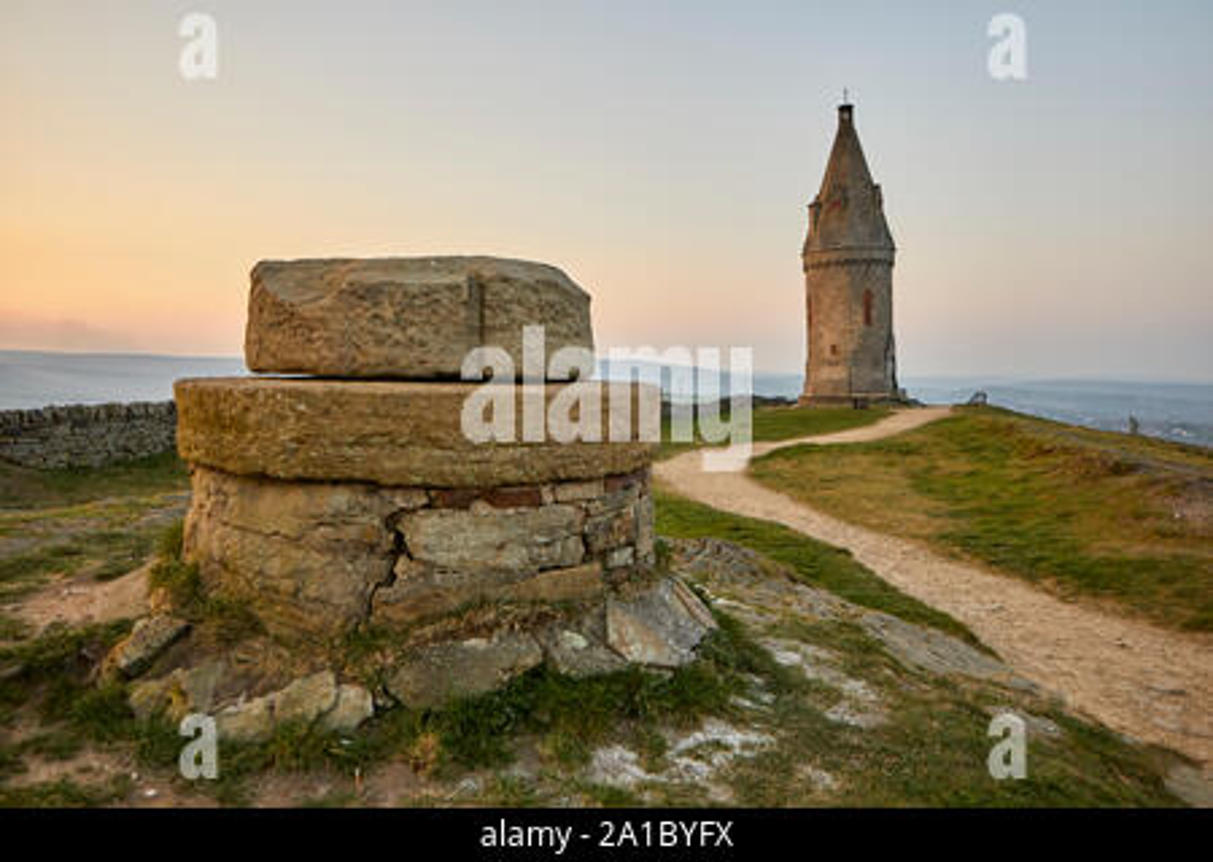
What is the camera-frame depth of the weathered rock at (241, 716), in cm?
366.2
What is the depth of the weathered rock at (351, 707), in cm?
370.0
